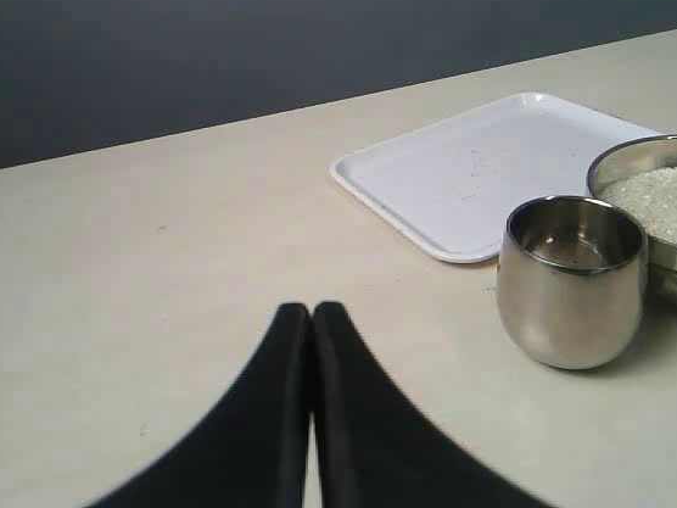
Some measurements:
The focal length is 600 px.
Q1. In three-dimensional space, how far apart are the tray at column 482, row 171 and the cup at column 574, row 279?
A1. roughly 25.0cm

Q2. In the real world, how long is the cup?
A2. roughly 10.9cm

